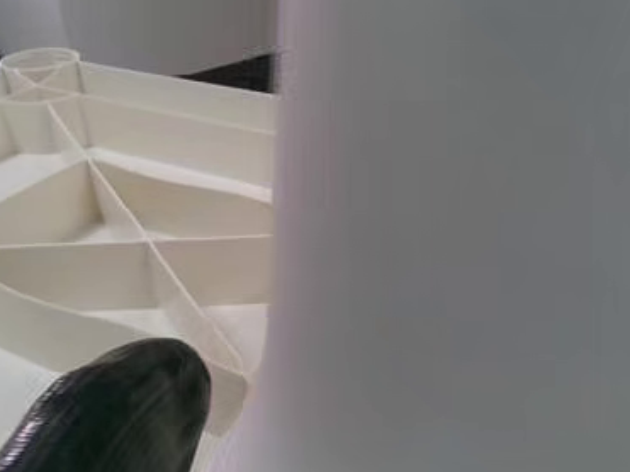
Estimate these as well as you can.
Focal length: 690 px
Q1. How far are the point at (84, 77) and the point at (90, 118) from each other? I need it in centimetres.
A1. 5.5

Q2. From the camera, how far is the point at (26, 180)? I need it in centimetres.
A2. 37.4

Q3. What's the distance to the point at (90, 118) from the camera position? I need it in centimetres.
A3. 39.9

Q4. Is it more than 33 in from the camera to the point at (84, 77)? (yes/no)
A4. No

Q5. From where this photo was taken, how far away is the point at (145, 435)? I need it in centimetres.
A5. 7.3

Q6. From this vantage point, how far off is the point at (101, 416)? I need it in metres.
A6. 0.071

